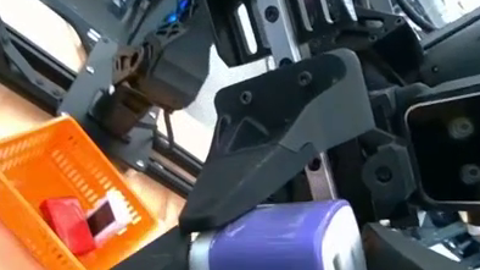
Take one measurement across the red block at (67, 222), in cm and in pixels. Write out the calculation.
Actual size ≈ 6.3 cm
Opposite edges: (55, 198), (83, 254)
Apparent size = √((83 − 55)² + (254 − 198)²) = 63 px
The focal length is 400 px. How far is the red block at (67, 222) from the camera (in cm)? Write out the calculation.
Depth = focal length × actual size ÷ apparent size = 400 × 6.3 ÷ 63 = 40.0 cm
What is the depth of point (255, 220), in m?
0.095
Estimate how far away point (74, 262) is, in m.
0.342
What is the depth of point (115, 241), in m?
0.411
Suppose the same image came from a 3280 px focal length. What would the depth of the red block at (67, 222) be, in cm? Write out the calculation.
Depth = focal length × actual size ÷ apparent size = 3280 × 6.3 ÷ 63 = 328.0 cm
